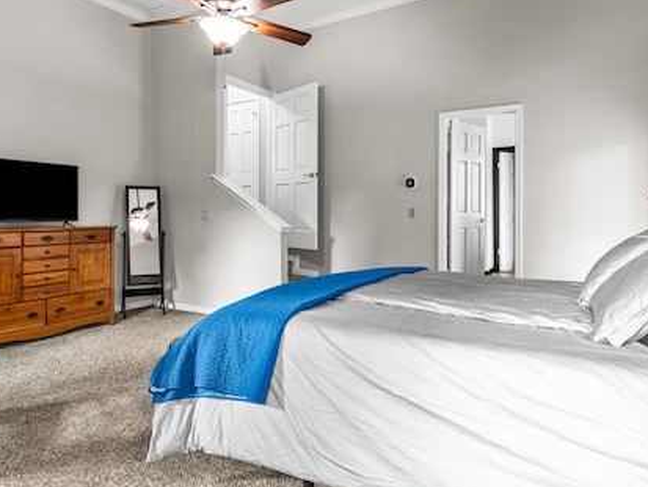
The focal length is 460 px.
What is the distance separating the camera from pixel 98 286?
14.1ft

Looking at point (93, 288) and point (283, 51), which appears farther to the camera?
point (283, 51)

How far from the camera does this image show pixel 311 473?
1763 millimetres

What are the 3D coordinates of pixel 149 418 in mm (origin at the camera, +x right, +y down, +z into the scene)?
(-933, 926, 2455)

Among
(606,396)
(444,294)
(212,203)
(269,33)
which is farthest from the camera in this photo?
(212,203)

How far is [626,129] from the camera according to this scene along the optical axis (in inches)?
153

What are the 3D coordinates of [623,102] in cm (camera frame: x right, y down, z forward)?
(247, -117, 388)

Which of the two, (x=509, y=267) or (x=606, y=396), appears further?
(x=509, y=267)

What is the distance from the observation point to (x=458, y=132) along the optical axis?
4.91 m

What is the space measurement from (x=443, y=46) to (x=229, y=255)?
3.07m

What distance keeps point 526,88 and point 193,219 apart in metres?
3.62

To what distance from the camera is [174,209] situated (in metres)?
5.22

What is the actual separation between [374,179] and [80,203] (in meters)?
3.11

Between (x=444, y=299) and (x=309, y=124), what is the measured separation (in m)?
3.64

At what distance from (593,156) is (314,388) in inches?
138

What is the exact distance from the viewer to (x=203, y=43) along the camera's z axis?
4.90m

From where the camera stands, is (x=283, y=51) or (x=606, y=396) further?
(x=283, y=51)

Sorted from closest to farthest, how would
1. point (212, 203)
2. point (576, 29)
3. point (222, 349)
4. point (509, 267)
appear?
point (222, 349)
point (576, 29)
point (212, 203)
point (509, 267)

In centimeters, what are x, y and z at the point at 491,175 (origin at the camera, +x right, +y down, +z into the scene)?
(254, -106, 709)

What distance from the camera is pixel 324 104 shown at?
533 cm

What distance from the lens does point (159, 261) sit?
507cm

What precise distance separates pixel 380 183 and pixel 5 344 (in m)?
3.83

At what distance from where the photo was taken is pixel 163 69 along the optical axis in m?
5.19
